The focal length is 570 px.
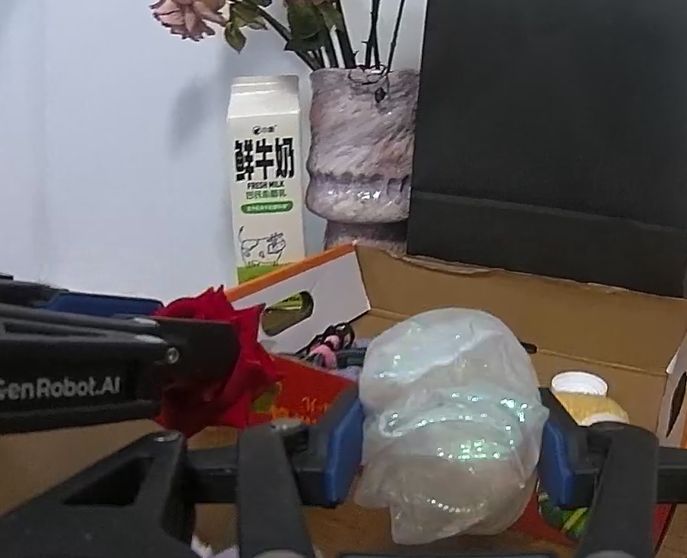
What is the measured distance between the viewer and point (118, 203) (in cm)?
92.8

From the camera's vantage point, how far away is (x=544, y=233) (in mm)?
455

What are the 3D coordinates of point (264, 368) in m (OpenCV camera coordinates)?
(-0.030, 0.033, 0.209)

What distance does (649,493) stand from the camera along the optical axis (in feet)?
0.22

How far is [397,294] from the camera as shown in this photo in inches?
21.19

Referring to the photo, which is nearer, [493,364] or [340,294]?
[493,364]

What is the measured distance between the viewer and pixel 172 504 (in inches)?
3.00

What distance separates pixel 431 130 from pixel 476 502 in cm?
42.7

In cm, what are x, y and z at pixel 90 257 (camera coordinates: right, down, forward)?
(-49.5, -3.8, 102.0)

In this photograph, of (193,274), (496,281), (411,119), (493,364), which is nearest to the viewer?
(493,364)

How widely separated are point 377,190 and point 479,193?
98 millimetres

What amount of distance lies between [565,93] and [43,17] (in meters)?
1.04

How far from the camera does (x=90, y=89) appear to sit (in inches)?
35.55

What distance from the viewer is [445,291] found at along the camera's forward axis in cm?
50.5

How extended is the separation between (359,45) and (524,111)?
0.21 meters

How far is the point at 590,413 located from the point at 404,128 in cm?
32.8

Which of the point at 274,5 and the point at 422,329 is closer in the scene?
the point at 422,329

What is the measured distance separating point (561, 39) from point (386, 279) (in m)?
0.27

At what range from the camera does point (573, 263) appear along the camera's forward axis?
1.462 ft

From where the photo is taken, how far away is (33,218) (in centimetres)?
111.7

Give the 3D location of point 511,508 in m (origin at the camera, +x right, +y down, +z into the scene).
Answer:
(0.034, 0.050, 0.110)

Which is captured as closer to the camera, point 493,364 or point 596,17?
point 493,364

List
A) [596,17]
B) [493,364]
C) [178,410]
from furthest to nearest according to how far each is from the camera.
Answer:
1. [596,17]
2. [178,410]
3. [493,364]
